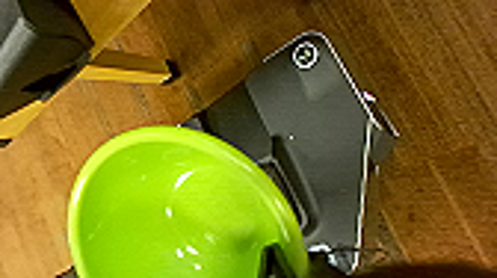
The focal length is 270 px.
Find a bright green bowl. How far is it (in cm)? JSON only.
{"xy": [178, 211], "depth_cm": 17.1}
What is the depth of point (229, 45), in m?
1.026
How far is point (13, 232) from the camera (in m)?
2.219
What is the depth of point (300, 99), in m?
0.626
